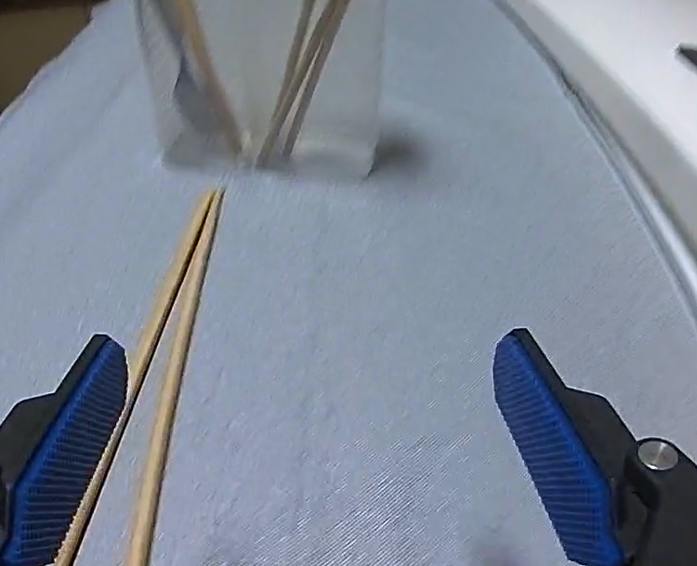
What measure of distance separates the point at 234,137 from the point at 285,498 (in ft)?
0.76

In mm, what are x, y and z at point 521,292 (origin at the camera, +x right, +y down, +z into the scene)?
(88, 6, 283)

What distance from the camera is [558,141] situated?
387 millimetres

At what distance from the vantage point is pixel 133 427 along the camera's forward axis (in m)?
0.22

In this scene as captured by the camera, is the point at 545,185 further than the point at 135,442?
Yes

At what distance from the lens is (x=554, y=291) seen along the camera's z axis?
282mm

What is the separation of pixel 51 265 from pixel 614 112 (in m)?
0.39

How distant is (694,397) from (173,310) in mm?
253

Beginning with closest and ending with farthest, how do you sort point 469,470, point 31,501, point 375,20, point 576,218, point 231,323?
point 31,501 < point 469,470 < point 231,323 < point 375,20 < point 576,218

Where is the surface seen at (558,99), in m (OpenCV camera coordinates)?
(0.175, -0.145, 0.431)

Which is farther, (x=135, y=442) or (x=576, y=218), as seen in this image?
(x=576, y=218)

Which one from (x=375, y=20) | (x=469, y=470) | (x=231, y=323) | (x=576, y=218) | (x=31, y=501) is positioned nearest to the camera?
(x=31, y=501)

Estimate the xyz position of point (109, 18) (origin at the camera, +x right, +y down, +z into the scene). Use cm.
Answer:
(-29.5, -32.0, 60.3)

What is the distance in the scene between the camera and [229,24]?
294 millimetres

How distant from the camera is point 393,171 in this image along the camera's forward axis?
36.0 cm

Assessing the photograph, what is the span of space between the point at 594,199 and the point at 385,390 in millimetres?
196

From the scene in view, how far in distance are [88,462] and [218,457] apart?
0.432 ft

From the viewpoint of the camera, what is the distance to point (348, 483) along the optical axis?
208 mm

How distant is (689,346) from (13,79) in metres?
1.00

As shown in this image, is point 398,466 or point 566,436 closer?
point 566,436

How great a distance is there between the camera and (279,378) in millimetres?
243

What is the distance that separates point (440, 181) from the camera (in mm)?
353

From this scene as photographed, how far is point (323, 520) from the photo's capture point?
0.20 m
